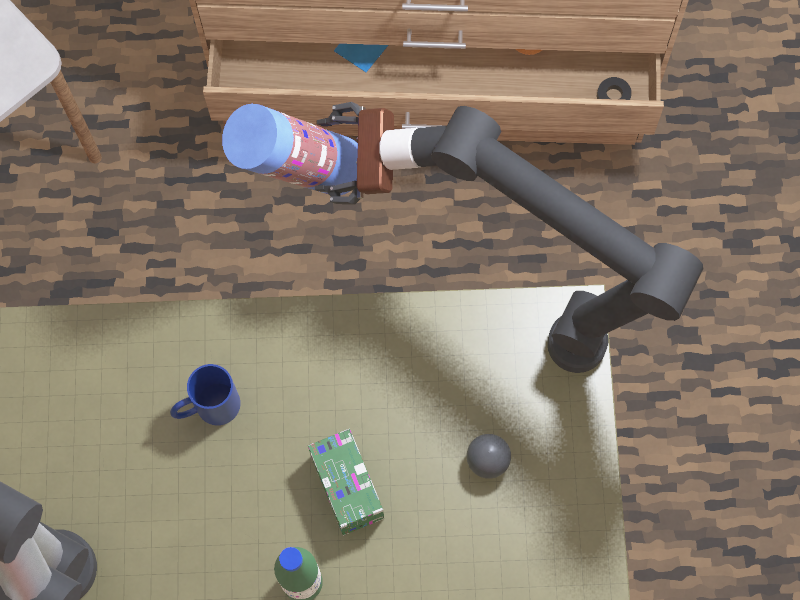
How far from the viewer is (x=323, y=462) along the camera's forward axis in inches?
92.13

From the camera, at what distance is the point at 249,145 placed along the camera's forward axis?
2.133 metres

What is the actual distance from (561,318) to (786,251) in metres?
1.203

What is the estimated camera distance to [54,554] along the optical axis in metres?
2.191

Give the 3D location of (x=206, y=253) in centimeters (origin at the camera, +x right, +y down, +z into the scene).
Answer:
(-41.3, -9.9, 341.1)

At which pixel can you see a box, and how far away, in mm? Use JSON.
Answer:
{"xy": [346, 482], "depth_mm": 2331}

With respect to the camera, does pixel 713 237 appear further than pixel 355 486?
Yes

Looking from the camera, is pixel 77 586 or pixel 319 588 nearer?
pixel 77 586

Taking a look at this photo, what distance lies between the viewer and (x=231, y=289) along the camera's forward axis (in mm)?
3386

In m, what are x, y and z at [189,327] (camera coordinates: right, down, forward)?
(-0.327, 0.043, 2.484)

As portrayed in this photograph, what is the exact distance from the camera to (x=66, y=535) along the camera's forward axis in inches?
92.59

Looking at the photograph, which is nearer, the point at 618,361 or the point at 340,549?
the point at 340,549

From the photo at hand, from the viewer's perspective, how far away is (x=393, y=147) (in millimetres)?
2175

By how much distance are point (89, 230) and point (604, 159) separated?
44.12 inches

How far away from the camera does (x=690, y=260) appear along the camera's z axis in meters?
2.031

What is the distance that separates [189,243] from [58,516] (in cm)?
111.7

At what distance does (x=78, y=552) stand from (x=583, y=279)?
1.469 metres

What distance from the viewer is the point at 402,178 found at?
3459 mm

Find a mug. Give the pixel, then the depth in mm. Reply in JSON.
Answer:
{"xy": [210, 396], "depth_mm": 2446}
